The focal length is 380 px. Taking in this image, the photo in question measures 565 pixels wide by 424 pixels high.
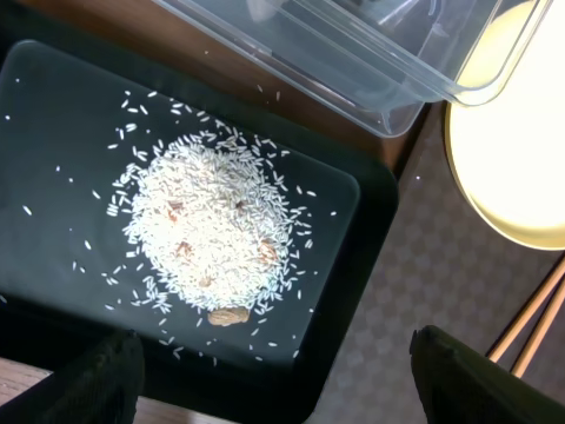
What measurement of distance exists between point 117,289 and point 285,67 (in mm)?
187

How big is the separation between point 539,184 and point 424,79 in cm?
19.3

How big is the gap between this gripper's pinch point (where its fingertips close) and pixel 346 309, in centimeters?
17.4

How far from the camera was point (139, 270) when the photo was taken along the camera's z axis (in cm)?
25.6

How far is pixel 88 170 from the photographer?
245 millimetres

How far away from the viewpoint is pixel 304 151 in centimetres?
26.5

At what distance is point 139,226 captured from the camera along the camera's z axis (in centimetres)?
25.2

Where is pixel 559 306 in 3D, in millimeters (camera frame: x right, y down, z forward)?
(232, 80, 322)

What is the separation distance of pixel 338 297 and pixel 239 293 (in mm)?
70

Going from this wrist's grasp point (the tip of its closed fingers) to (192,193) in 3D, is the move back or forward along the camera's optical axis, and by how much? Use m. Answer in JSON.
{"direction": "forward", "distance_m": 0.157}

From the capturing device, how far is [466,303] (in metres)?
0.30

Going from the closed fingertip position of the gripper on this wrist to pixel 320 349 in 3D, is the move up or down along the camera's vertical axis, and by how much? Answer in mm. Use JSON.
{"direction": "down", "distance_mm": 63}

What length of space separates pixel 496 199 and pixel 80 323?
1.042ft

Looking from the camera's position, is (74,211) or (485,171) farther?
(485,171)

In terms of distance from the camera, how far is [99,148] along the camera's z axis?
9.64 inches

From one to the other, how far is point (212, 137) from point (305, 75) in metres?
0.07

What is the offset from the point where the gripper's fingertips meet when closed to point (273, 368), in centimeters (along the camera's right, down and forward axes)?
(-0.4, 8.1, 18.5)

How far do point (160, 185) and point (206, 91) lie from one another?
0.231 feet

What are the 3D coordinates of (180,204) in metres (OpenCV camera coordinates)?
(-0.068, -0.005, 0.252)

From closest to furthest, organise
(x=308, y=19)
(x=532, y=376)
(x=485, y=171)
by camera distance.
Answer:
1. (x=308, y=19)
2. (x=485, y=171)
3. (x=532, y=376)

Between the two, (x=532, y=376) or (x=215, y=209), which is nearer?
(x=215, y=209)

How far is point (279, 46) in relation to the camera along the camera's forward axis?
247mm

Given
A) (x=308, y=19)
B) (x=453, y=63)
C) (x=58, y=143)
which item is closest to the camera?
(x=308, y=19)

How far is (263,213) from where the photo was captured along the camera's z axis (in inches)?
10.48

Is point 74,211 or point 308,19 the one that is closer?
point 308,19

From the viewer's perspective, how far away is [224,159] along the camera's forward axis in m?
0.26

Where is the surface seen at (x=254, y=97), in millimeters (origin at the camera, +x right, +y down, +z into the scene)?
(-19, -79, 264)
